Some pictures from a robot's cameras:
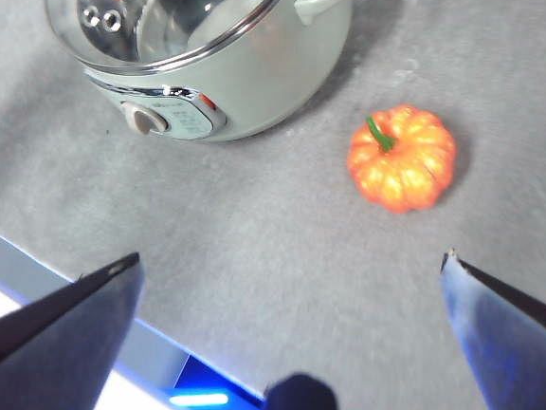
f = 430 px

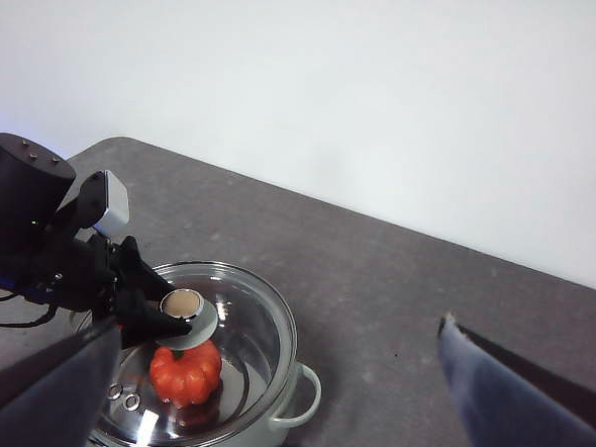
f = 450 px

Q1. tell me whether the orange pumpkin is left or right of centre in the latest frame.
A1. left

